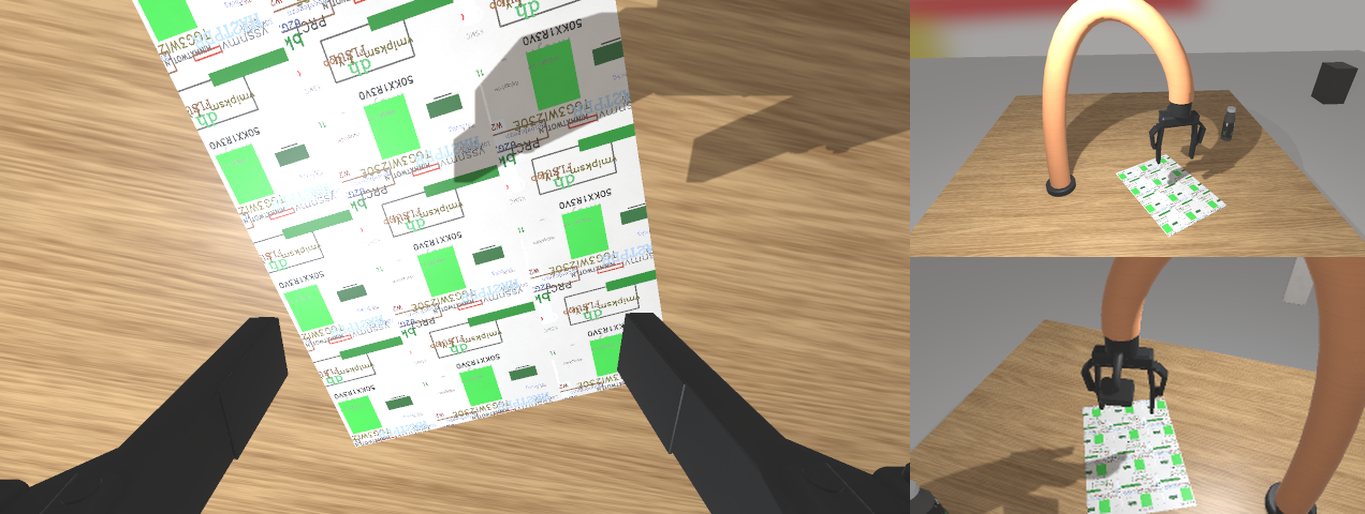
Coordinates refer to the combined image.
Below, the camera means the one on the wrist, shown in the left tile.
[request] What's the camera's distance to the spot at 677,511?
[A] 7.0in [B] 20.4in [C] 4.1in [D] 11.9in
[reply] D
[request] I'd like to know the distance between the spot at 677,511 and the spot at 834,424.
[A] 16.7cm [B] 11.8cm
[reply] B
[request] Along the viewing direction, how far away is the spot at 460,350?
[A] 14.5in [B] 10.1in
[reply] B
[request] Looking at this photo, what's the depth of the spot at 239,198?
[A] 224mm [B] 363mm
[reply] A
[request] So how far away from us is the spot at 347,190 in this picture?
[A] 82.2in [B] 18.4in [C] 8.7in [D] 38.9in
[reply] C
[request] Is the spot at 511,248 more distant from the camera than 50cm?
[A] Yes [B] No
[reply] B
